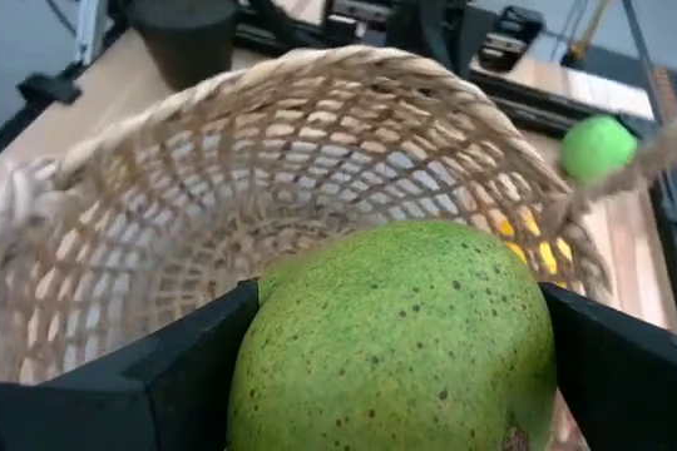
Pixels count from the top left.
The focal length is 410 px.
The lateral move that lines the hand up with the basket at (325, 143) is 4.4 centimetres left.
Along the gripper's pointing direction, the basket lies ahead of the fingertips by 25.3 centimetres.
